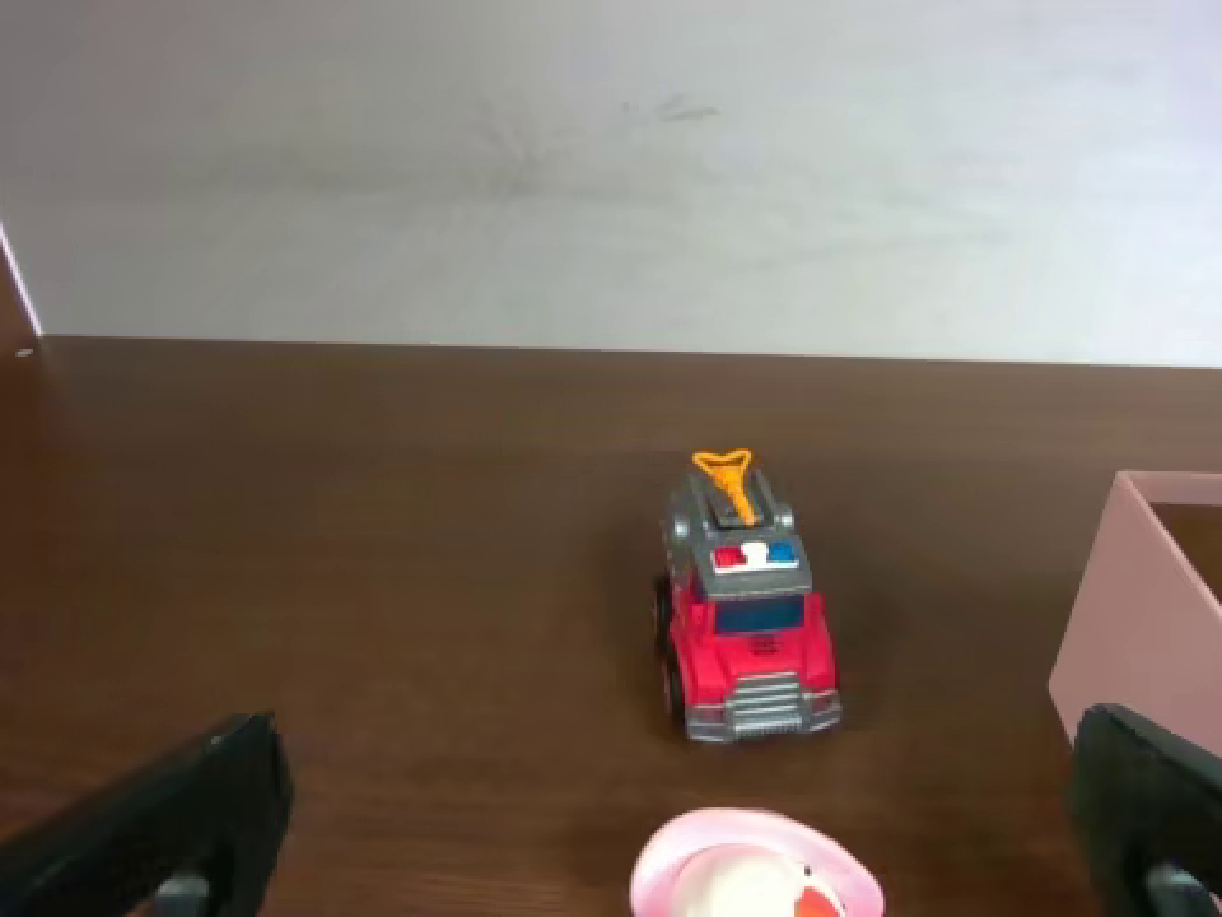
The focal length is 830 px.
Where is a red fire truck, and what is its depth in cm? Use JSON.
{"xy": [742, 632], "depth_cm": 29.7}
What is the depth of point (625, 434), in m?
0.51
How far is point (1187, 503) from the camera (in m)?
0.27
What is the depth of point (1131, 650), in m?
0.25
